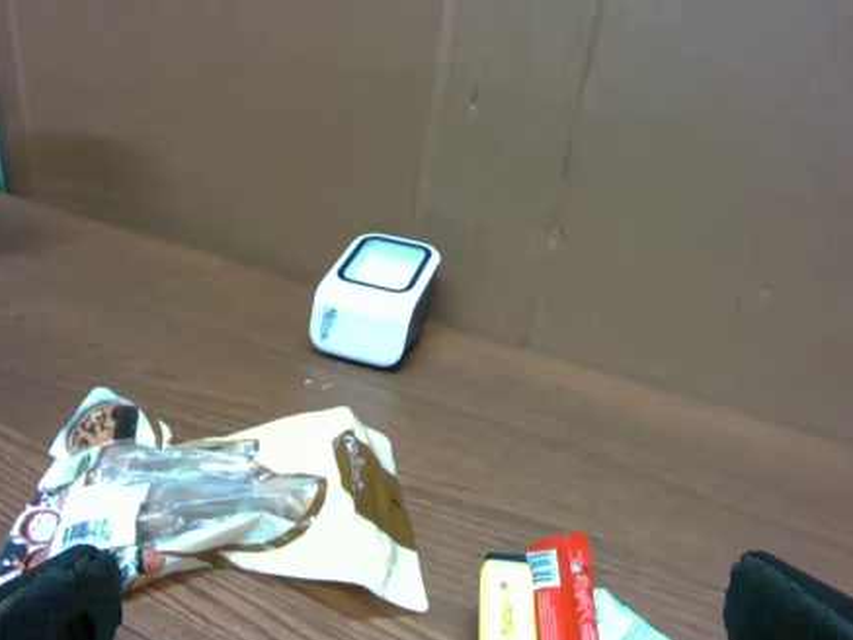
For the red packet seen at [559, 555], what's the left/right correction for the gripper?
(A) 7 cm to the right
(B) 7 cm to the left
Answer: A
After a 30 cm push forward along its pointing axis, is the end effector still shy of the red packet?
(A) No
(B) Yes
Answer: A
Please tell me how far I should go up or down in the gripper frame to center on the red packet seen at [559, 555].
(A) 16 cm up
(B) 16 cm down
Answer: B
